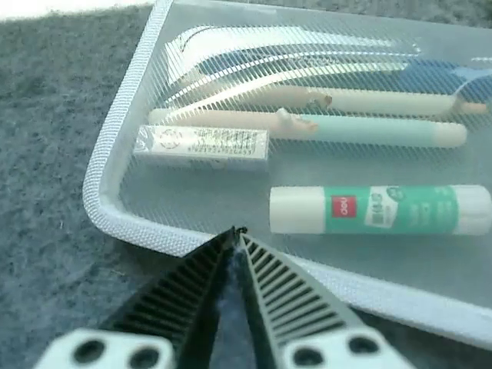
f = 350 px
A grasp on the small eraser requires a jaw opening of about 1.9 centimetres.
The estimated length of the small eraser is 6.3 centimetres.
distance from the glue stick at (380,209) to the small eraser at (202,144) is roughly 8.1 centimetres
